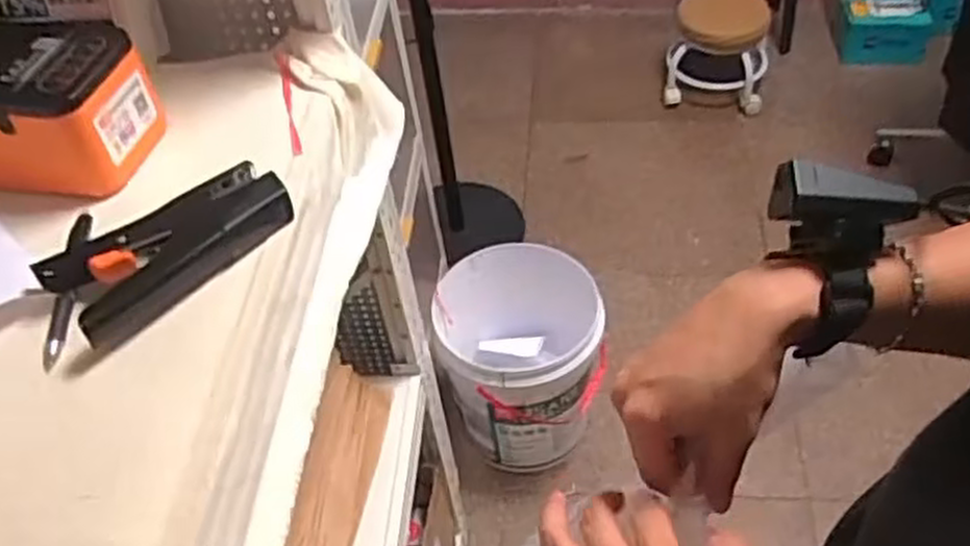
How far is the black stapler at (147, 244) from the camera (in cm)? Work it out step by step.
Edge pixels: (55, 302), (287, 188)
Physical size ~ 18.5 cm
Size in the image = sqrt((287 - 55)**2 + (302 - 188)**2) = 258 px
Focal length ~ 840 px
Depth = focal length * physical size / size in the image = 840 * 18.5 / 258 = 60.2 cm
